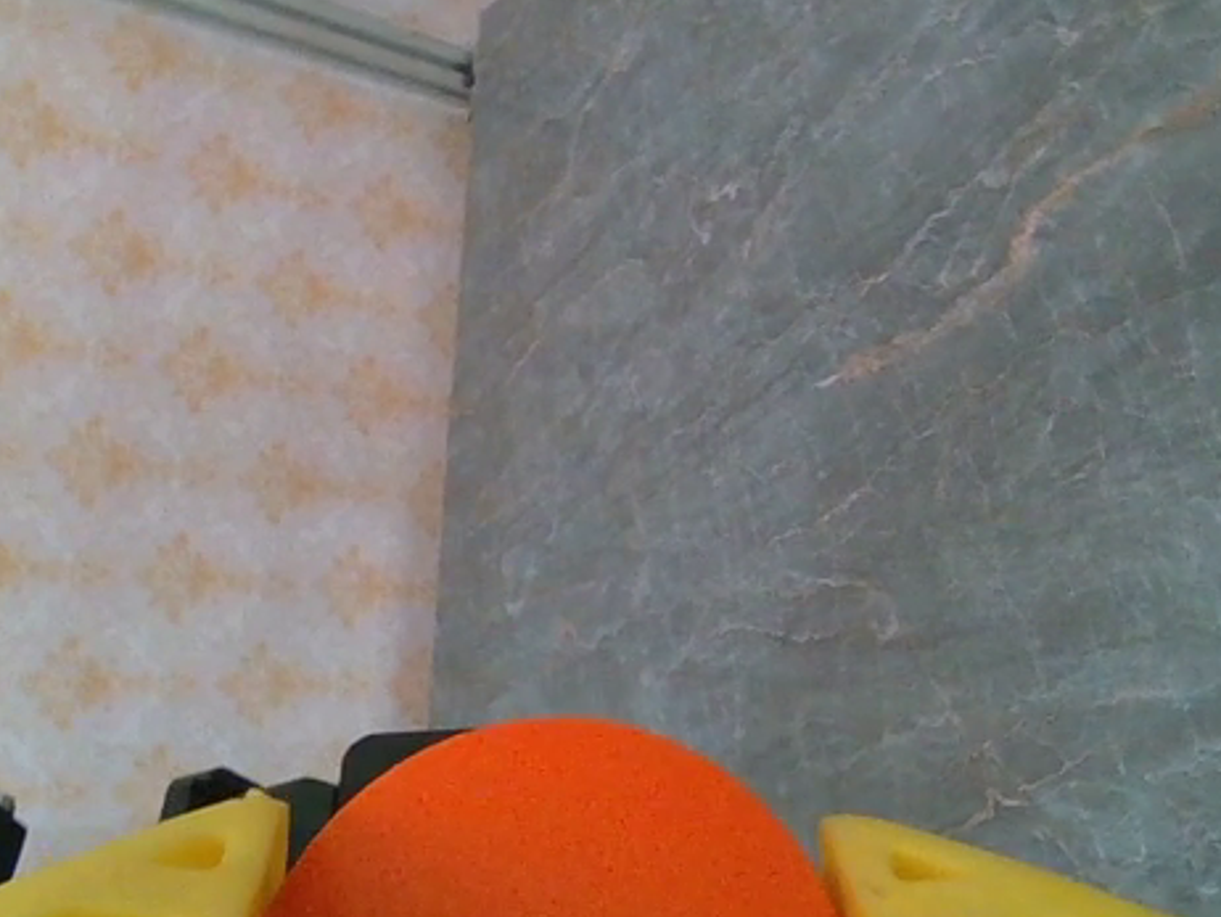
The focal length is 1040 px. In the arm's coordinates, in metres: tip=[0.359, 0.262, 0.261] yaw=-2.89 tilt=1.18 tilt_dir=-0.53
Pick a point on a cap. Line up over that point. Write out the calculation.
Cap: pixel (558, 902)
Going straight down, the gripper lands at: (575, 860)
Offset right in the picture ~ 0.016 m
Offset up in the picture ~ -0.001 m
Picture right, in the arm's axes = (cos(yaw), sin(yaw)) = (cos(-2.89), sin(-2.89)) = (-0.969, -0.249)
Picture up, in the arm's axes = (-sin(yaw), cos(yaw)) = (0.249, -0.969)
Move = offset right * picture right + offset up * picture up = 0.016 * (-0.969, -0.249) + (-0.001) * (0.249, -0.969) = (-0.016, -0.003) m
Target = tip + move = (0.359, 0.262) + (-0.016, -0.003) = (0.343, 0.259) m
Distance to move = sqrt((-0.016)**2 + (-0.003)**2) = 0.016 m
Lined up before the move (within 0.02 m)? 0.016 < 0.02, so yes
